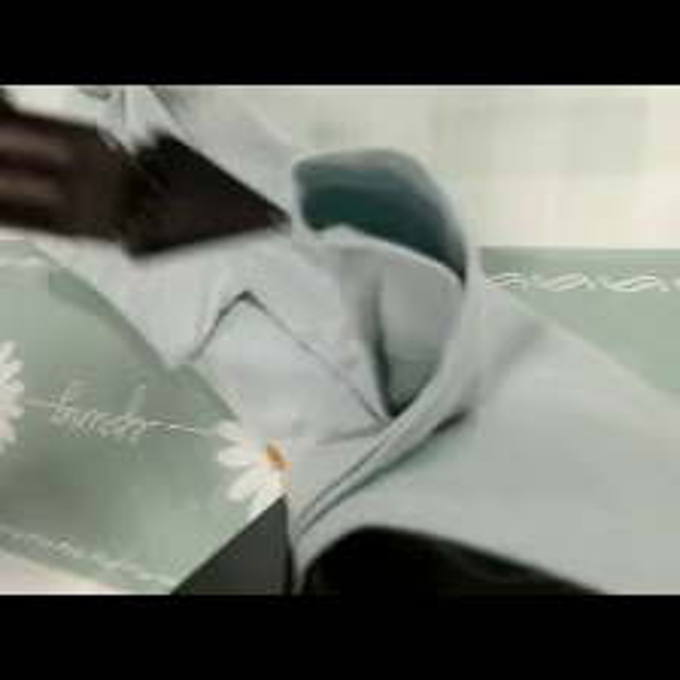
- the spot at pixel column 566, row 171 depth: 15 in
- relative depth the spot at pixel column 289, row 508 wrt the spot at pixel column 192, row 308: -12 in
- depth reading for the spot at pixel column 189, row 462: 20 in
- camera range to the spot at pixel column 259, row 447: 19 in
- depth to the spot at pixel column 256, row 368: 19 in
